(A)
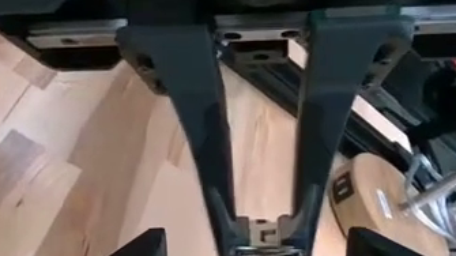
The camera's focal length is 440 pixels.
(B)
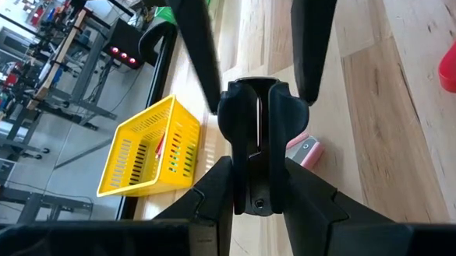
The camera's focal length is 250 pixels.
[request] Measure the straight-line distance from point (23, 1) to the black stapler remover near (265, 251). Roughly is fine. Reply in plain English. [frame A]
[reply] Approximately 11 cm.
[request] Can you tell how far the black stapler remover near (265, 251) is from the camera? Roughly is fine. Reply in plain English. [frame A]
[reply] It's about 14 cm away.
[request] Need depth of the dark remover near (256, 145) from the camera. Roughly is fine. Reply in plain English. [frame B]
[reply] Somewhere near 9 cm.
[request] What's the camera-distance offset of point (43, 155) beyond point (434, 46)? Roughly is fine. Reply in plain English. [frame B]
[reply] Estimated 352 cm.
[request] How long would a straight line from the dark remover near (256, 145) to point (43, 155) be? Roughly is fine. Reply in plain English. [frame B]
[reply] About 451 cm.
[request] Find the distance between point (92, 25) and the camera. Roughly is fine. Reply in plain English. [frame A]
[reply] Maybe 15 cm.
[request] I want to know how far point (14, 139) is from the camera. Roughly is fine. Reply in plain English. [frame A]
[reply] 24 cm or so.
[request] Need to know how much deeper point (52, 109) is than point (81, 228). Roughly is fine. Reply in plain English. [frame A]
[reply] Close to 4 cm.
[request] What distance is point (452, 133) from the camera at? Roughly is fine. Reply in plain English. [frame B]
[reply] Around 15 cm.
